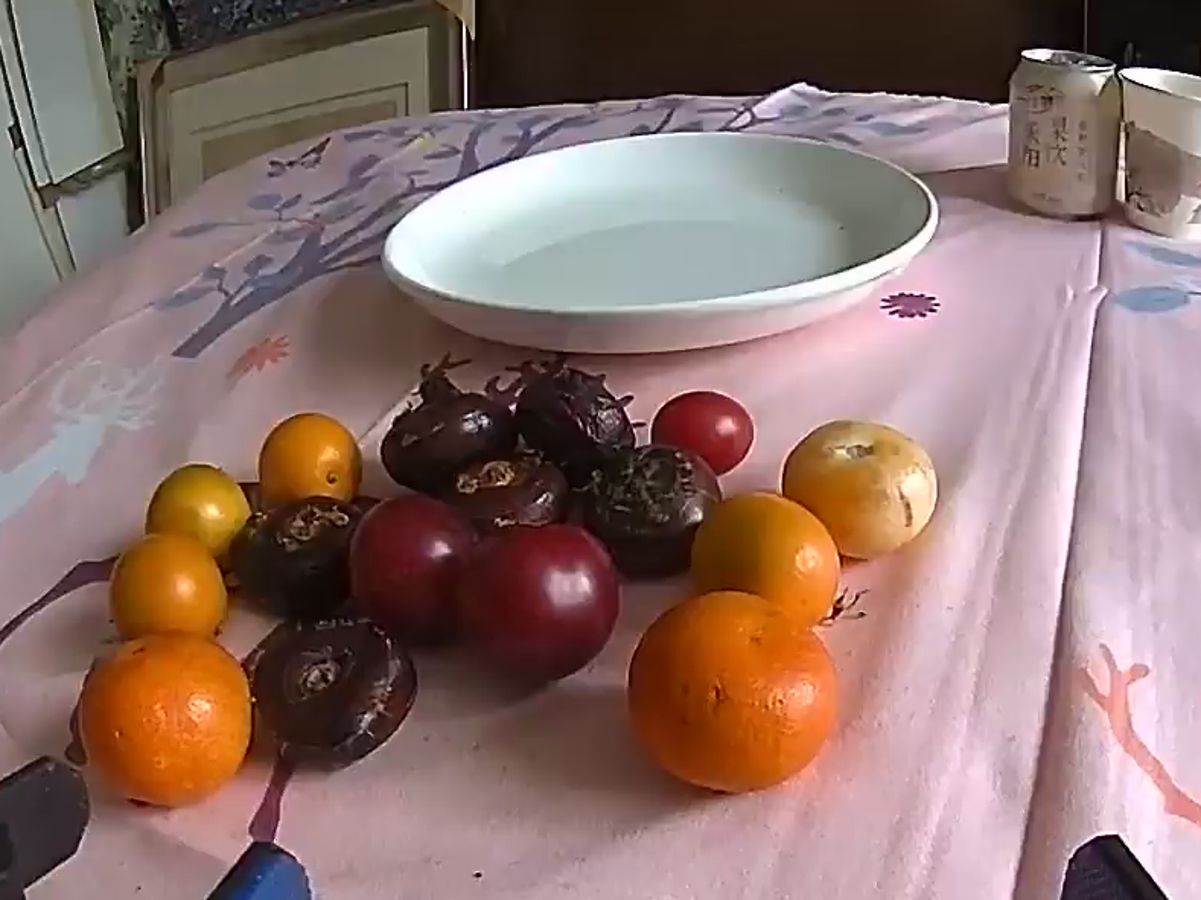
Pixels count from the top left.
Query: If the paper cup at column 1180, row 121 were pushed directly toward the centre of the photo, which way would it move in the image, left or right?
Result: Left.
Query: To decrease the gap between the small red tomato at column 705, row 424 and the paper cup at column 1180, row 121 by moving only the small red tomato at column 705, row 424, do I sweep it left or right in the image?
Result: Right.
